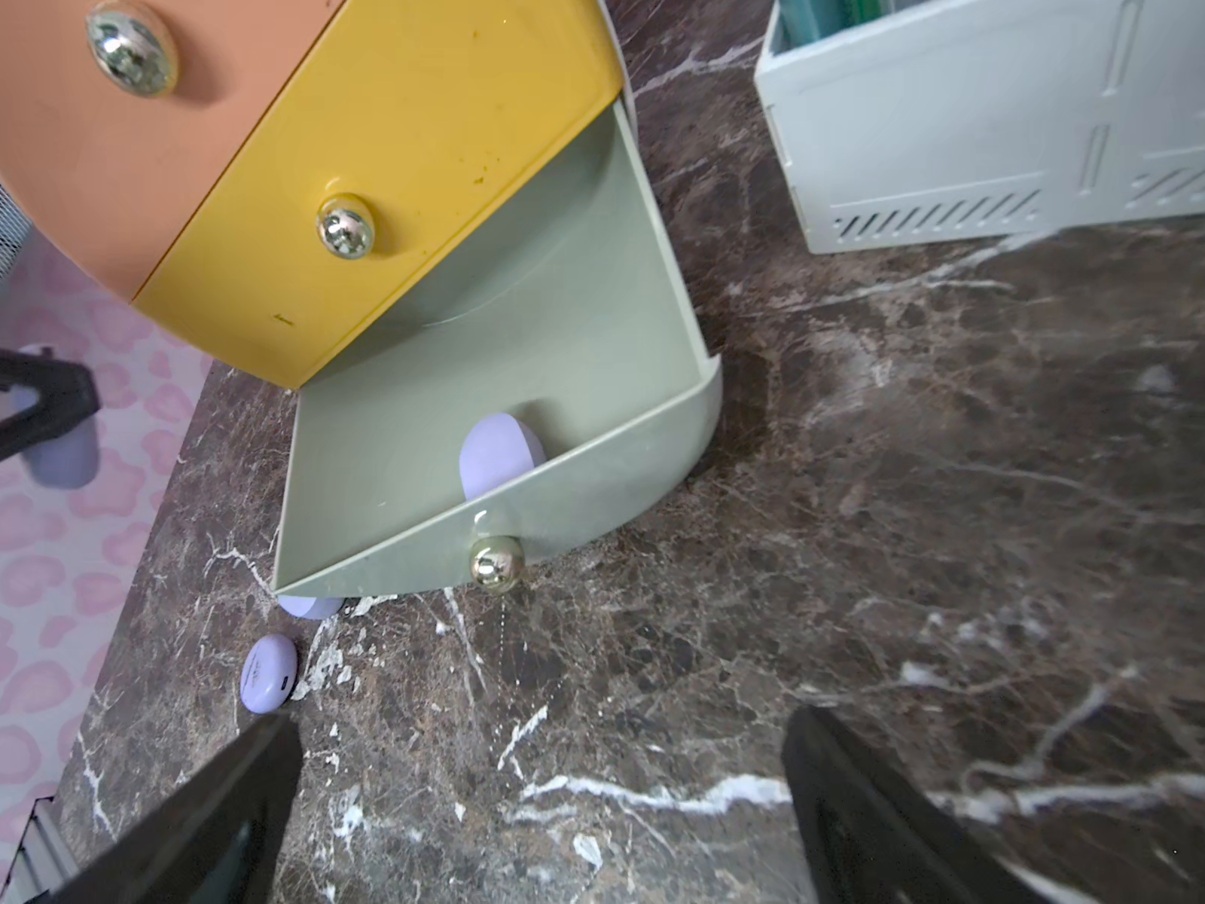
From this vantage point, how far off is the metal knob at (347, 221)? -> 19.8 cm
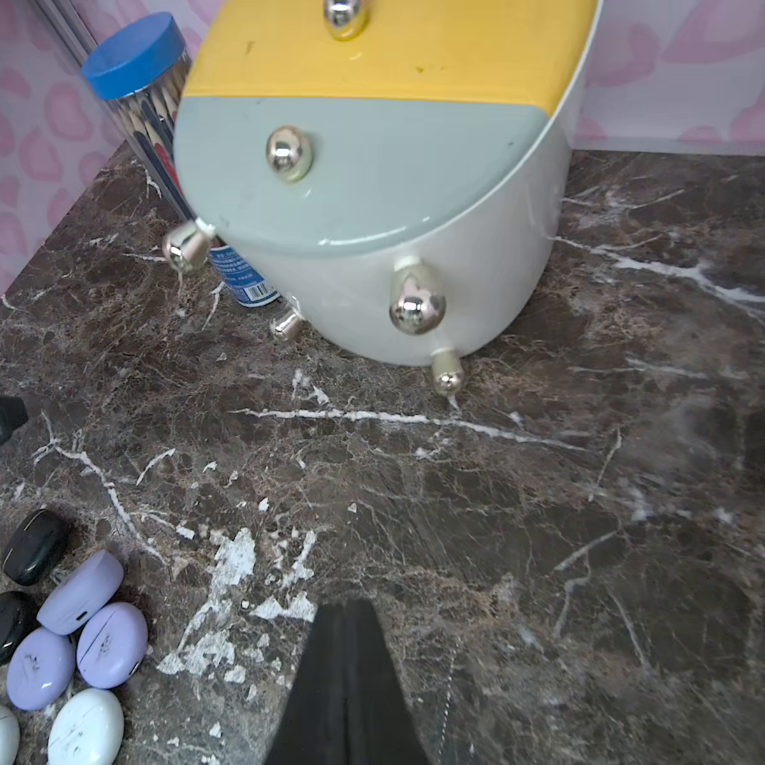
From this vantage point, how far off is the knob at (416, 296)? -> 18.8 cm
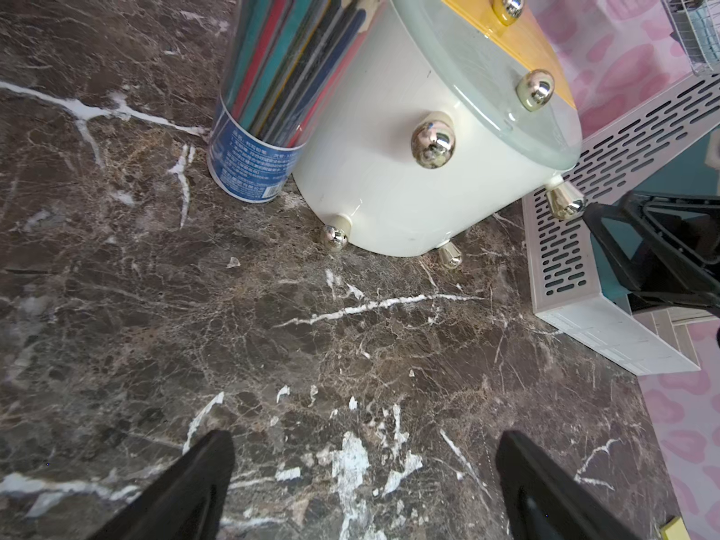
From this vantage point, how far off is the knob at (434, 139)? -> 16.1 cm
